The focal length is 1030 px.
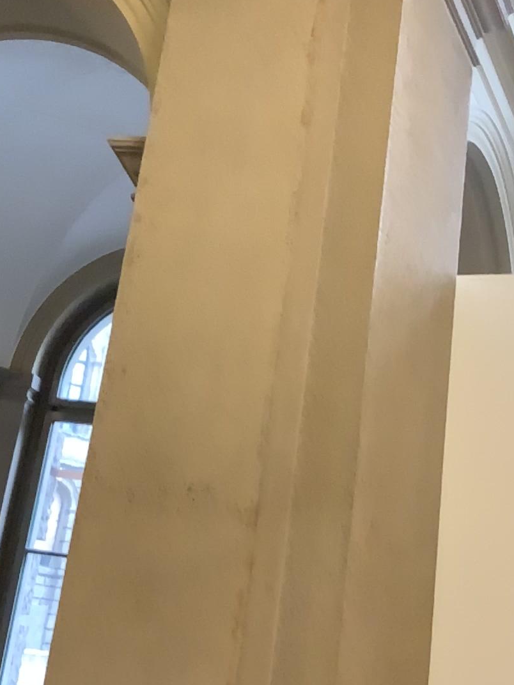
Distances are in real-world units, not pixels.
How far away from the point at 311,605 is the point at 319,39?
5.16ft

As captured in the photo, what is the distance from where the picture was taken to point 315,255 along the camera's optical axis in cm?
286

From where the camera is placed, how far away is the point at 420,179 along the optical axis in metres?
3.40

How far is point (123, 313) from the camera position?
9.64 feet

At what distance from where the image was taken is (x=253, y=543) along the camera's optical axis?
2.59 m

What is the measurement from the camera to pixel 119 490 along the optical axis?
9.06ft

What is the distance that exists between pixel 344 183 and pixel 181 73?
2.12 ft

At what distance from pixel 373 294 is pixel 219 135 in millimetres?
646

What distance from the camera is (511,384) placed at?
3554 millimetres

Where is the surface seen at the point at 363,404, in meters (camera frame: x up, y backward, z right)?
(-0.17, -2.84, 0.29)

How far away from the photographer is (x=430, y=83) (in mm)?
3492

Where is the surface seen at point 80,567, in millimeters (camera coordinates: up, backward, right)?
(-596, -2758, -469)

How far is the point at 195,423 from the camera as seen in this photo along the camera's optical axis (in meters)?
2.72

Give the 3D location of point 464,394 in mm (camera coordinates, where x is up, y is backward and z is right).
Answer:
(-180, -3621, 723)

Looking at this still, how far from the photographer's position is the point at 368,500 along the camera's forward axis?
282 cm
